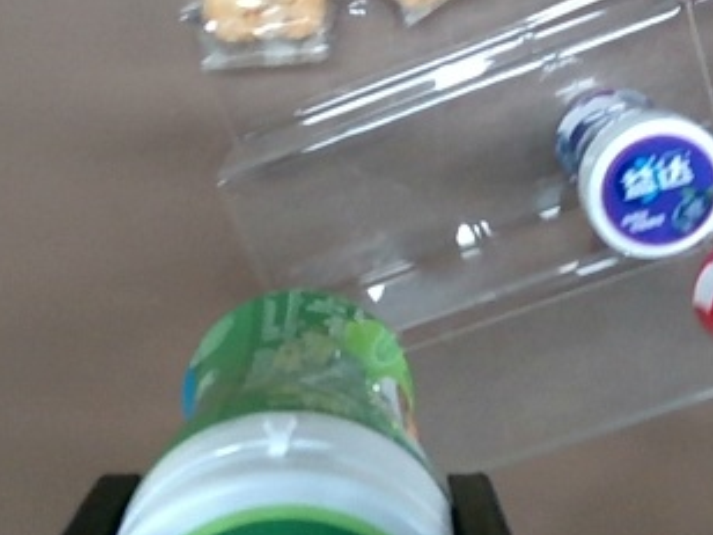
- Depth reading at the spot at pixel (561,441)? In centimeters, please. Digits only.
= 56.9
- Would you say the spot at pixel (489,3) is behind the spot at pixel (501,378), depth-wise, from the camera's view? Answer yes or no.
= no
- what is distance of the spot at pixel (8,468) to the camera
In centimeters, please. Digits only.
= 59.4
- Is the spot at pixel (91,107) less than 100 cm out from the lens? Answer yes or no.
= yes
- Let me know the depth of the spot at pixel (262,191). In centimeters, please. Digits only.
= 52.4
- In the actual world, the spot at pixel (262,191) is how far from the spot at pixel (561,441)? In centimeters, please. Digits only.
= 24.4
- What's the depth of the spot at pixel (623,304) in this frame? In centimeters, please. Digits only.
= 53.8
